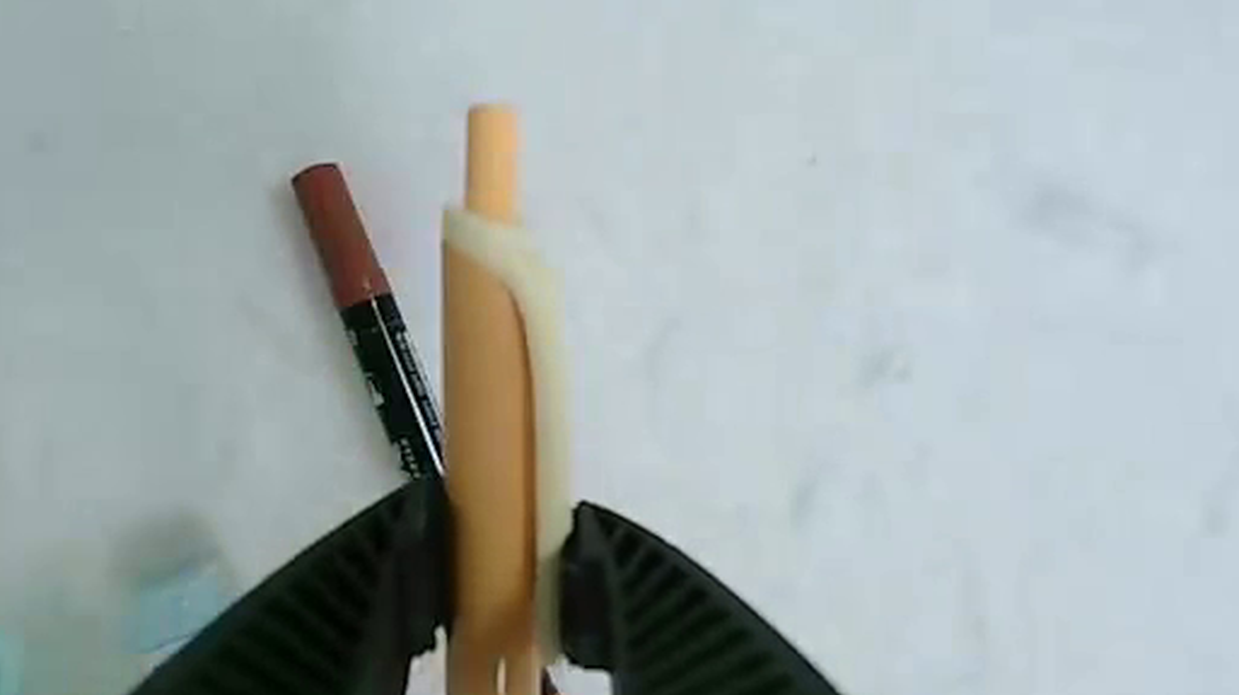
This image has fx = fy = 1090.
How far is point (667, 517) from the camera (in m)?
0.21
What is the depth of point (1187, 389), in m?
0.22
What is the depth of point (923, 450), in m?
0.21
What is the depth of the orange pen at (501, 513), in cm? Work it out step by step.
Physical size ≈ 1.4 cm
Endpoints: (450, 514), (571, 513)
Size in pixels = sqrt((571 - 450)^2 + (514 - 513)^2) = 121 px
Distance from the camera = focal length * physical size / size in pixels = 1090 * 1.4 / 121 = 12.6 cm
